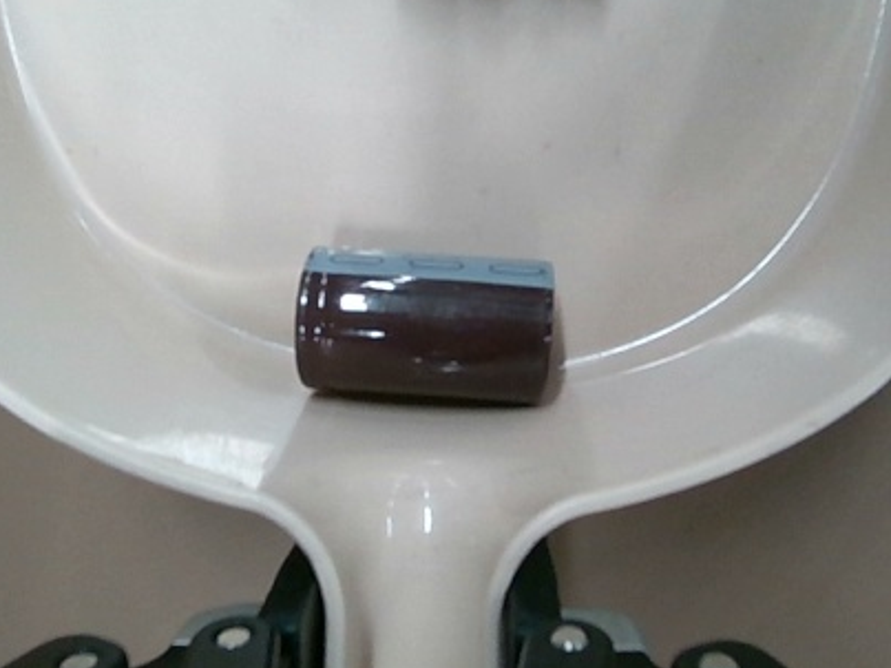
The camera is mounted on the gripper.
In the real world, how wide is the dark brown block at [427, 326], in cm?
3.1 centimeters

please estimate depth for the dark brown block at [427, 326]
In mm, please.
178 millimeters

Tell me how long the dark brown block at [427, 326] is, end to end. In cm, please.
5.5 centimeters

